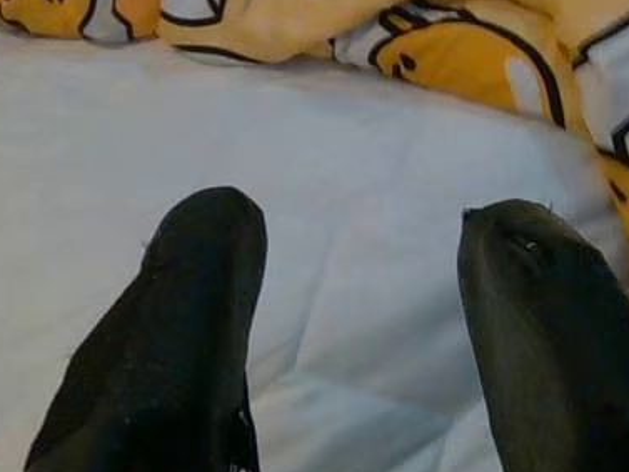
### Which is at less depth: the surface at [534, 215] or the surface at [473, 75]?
surface at [534, 215]

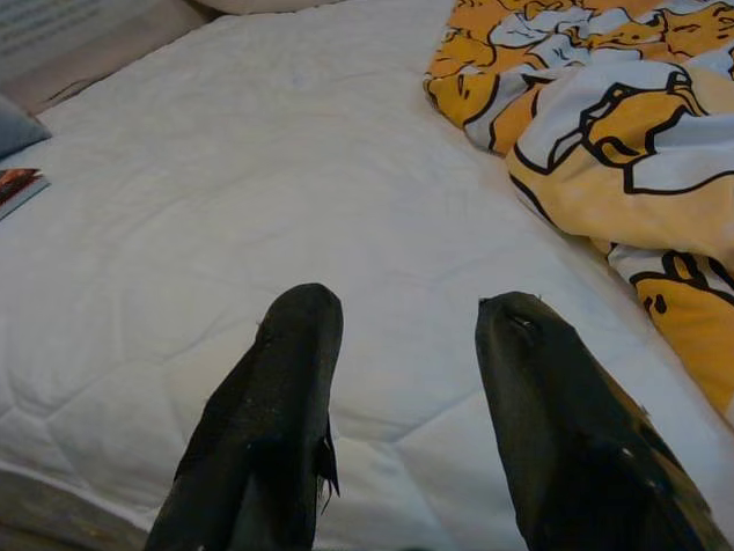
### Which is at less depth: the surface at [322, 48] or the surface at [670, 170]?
surface at [670, 170]

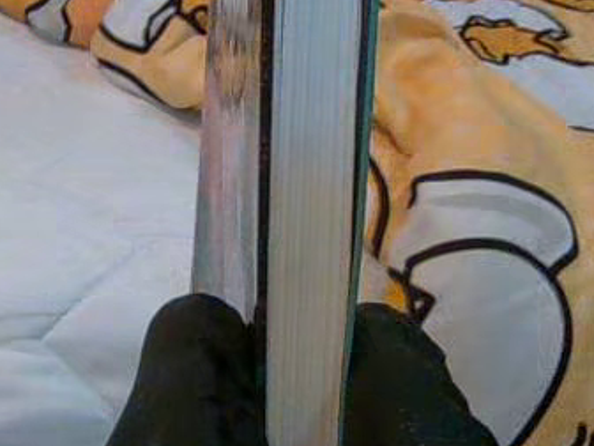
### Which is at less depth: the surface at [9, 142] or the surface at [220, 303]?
surface at [220, 303]

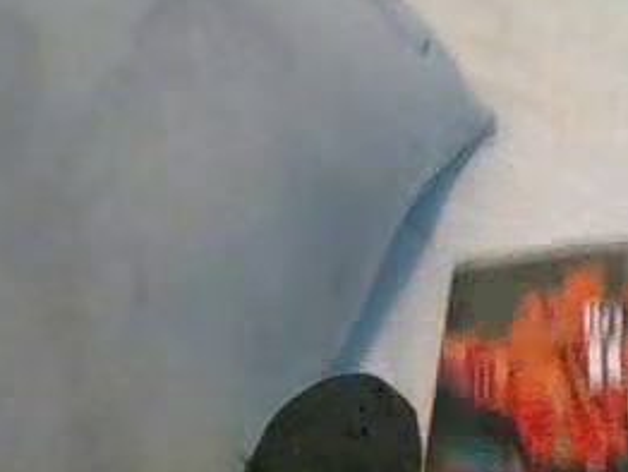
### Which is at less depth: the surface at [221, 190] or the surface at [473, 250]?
surface at [221, 190]

